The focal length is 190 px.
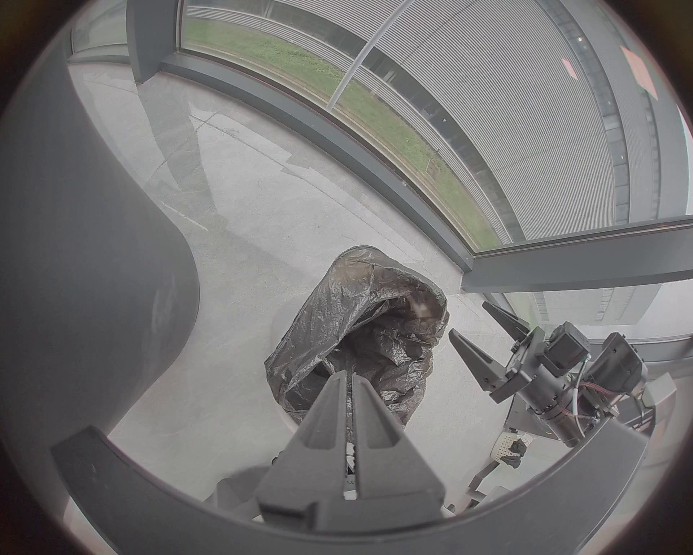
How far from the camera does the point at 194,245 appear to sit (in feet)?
1.032

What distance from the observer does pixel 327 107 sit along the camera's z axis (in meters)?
0.403

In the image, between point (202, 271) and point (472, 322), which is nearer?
point (202, 271)

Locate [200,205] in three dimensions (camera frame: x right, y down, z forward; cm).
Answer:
(-30.9, -15.4, 32.1)

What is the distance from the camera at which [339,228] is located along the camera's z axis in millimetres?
473

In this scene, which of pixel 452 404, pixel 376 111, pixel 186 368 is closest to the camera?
pixel 186 368

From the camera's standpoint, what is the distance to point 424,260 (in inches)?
24.50

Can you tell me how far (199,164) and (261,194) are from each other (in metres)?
0.171

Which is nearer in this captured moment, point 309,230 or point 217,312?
point 217,312

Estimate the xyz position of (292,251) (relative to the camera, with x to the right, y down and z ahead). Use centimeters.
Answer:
(-12.3, -6.0, 41.4)

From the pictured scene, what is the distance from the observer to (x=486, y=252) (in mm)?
677

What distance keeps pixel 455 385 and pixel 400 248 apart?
67.8 centimetres

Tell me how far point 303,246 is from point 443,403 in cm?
83.4

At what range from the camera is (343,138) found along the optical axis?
446mm

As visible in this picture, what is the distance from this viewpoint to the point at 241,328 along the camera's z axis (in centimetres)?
35.4

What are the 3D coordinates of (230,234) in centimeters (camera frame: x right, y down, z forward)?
(-24.4, -9.2, 35.1)

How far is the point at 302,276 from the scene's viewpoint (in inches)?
16.62

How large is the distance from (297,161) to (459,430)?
4.550 feet

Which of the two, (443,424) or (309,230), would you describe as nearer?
(309,230)

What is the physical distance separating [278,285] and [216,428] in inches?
14.57

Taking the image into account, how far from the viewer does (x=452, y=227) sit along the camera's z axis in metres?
0.641

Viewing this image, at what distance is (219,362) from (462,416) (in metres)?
1.121

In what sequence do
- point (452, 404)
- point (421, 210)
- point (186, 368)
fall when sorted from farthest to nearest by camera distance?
point (452, 404) > point (421, 210) > point (186, 368)
